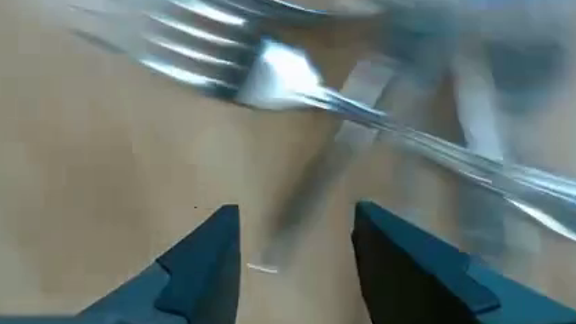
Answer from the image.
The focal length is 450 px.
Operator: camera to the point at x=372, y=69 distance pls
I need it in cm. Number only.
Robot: 15.8
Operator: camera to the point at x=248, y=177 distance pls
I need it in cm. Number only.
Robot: 15.8
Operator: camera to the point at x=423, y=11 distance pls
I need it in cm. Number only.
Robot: 15.7
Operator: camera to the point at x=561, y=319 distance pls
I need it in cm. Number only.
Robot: 6.0
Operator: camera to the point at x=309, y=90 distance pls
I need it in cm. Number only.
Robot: 15.6
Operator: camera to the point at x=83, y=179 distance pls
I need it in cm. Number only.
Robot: 15.1
